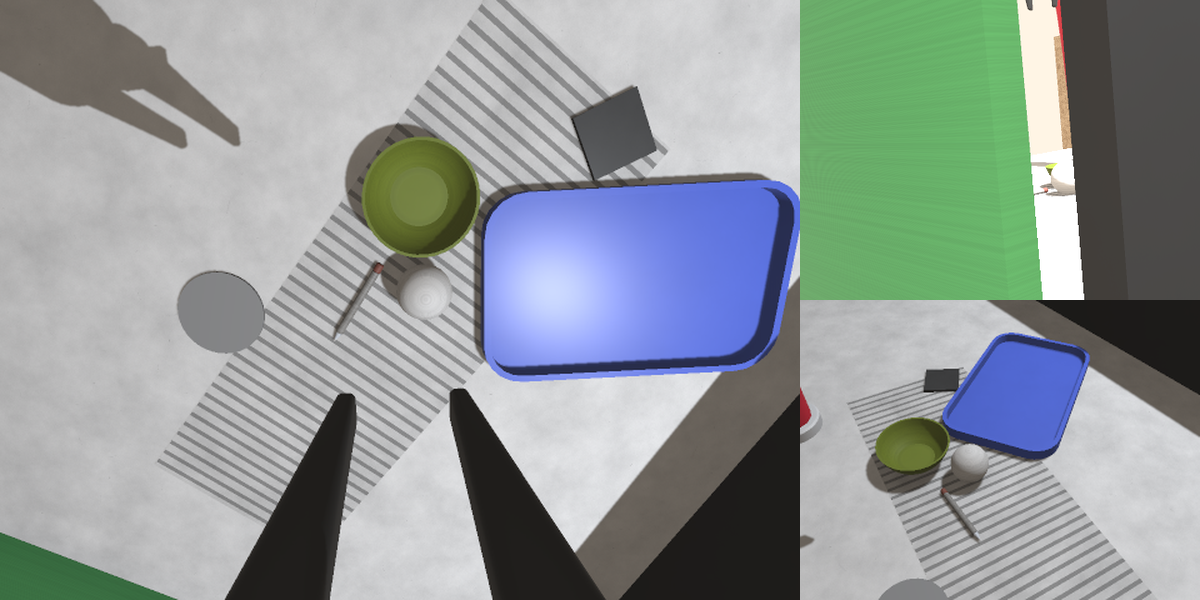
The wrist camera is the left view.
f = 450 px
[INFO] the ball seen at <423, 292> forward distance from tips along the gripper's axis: 261 mm
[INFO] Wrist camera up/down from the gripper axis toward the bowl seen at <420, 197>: Up
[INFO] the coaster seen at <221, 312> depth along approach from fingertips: 313 mm
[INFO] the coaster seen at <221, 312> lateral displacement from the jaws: 189 mm to the left
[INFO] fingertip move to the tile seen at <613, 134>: 213 mm to the right, then 121 mm up, then 310 mm forward
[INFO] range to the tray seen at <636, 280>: 484 mm
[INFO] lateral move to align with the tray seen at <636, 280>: 258 mm to the right
